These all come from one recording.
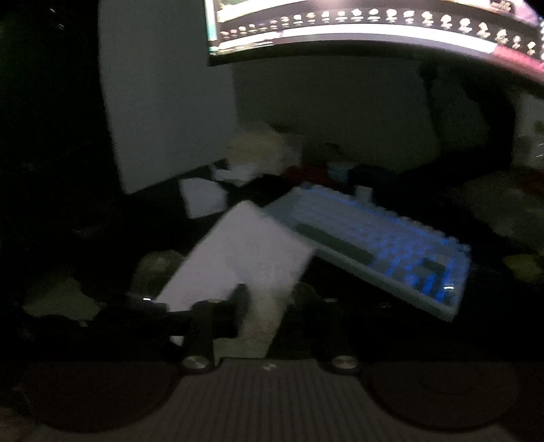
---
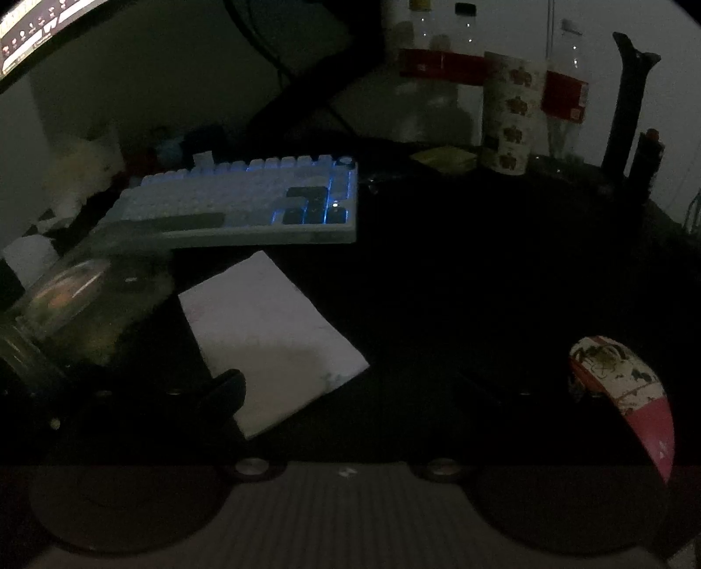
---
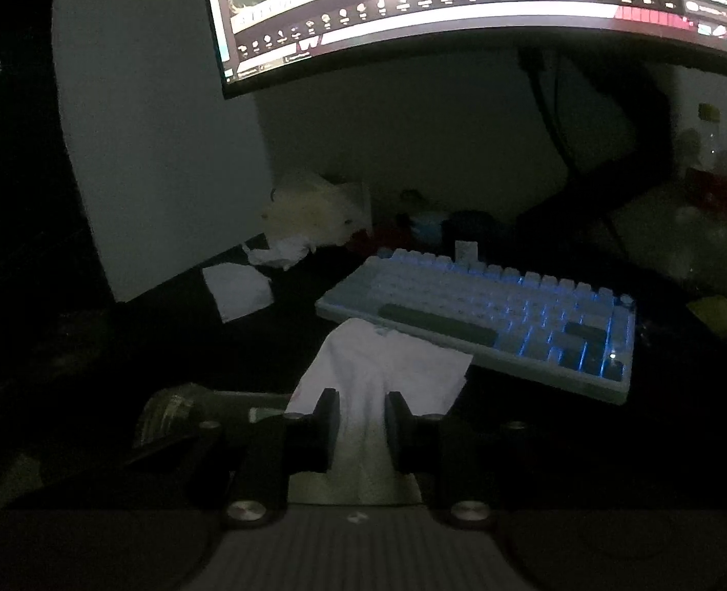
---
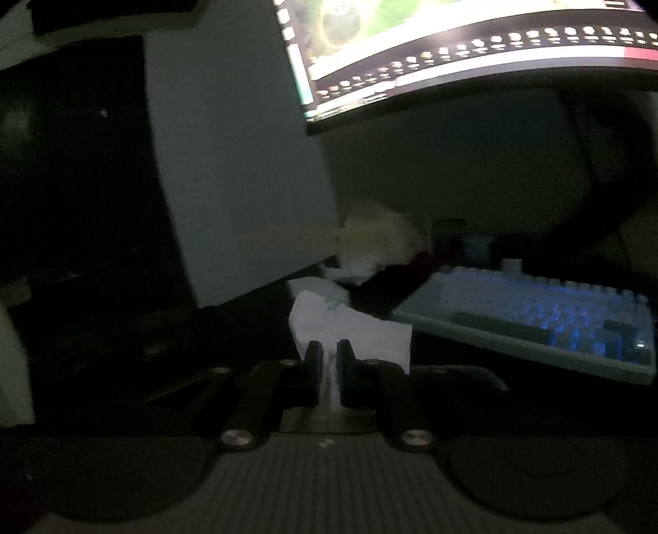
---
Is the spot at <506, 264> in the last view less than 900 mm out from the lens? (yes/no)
Yes

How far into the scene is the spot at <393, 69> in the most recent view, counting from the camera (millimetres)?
270

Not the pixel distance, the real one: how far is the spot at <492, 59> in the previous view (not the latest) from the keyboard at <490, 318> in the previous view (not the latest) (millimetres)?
350

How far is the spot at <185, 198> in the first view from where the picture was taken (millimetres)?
407

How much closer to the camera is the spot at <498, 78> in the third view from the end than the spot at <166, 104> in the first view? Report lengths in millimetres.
560

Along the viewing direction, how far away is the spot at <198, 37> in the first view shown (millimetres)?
606

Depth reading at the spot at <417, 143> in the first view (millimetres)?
407

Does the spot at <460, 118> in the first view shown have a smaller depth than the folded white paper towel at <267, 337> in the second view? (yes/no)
No

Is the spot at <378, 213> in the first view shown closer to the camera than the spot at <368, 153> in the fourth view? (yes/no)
Yes

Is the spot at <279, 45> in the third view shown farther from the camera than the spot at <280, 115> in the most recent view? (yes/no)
No

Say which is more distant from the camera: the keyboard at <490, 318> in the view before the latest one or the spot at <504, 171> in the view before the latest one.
spot at <504, 171> in the view before the latest one

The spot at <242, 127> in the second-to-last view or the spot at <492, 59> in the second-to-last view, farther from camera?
spot at <242, 127> in the second-to-last view

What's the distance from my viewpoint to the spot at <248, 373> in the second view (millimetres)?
196

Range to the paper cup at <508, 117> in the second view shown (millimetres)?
312

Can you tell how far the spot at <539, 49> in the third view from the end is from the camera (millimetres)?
335

